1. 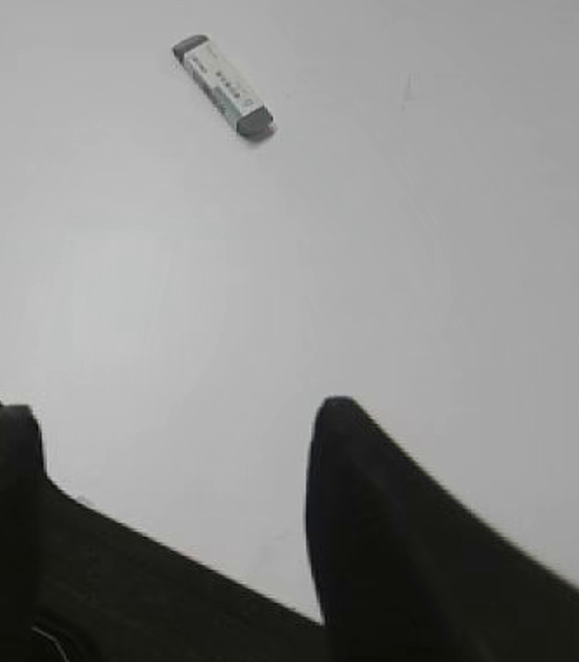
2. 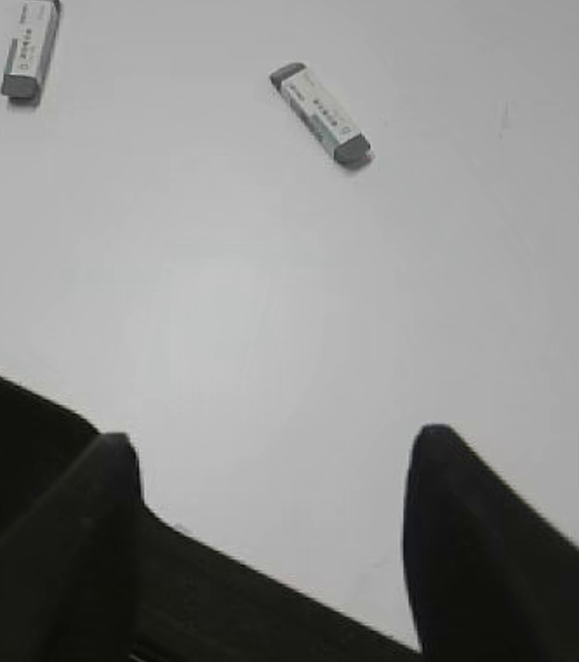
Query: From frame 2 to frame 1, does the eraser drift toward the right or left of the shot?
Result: left
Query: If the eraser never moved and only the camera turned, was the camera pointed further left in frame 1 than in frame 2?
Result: no
